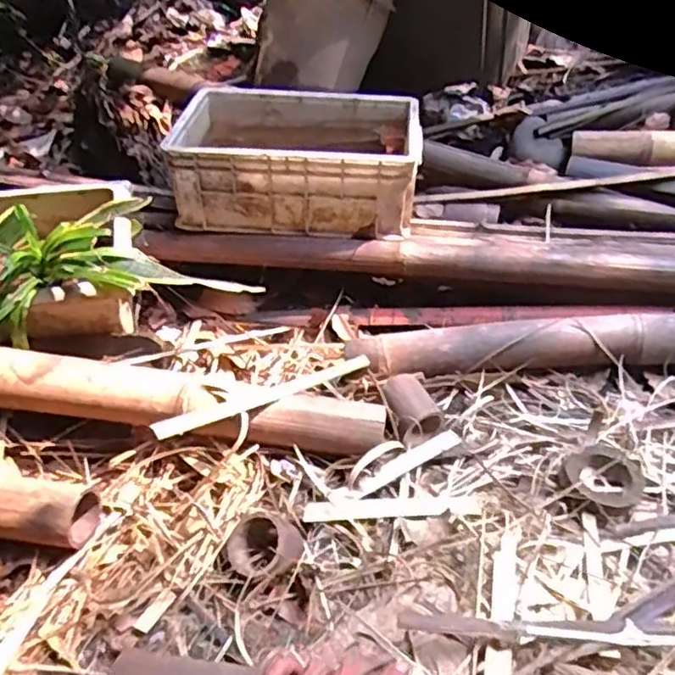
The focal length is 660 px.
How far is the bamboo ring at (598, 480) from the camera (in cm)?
82.1
